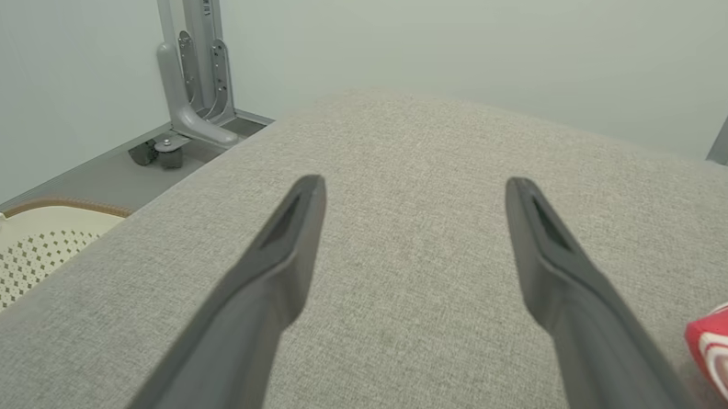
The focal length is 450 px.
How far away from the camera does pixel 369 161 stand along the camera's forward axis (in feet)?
1.232

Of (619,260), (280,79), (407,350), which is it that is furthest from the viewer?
(280,79)

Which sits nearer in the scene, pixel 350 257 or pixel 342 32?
pixel 350 257

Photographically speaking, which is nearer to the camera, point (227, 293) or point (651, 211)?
point (227, 293)

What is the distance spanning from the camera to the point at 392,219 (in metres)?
0.312

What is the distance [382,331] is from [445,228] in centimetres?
9.1

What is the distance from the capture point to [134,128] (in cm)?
89.8

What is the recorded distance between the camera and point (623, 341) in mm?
66

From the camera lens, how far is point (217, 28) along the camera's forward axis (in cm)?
95.7

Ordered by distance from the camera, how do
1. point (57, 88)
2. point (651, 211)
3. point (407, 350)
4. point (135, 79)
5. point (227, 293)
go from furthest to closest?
point (135, 79)
point (57, 88)
point (651, 211)
point (407, 350)
point (227, 293)

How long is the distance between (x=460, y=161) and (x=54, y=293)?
0.961ft

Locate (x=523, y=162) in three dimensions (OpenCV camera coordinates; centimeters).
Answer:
(13.7, -3.7, 37.5)

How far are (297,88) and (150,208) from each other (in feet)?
2.162

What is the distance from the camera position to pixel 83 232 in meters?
0.670

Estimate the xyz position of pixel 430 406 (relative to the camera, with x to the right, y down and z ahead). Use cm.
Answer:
(3.1, 9.4, 21.4)

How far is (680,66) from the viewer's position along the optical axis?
0.620m

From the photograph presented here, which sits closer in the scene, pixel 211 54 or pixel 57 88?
pixel 57 88

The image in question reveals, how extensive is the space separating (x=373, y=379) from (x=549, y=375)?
87 millimetres

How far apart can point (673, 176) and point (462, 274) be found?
246mm

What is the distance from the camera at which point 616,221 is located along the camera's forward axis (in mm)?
312

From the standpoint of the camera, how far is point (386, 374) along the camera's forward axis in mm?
226

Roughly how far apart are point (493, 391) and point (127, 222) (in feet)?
0.896

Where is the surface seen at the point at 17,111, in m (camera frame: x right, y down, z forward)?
(-0.527, -0.142, 0.699)
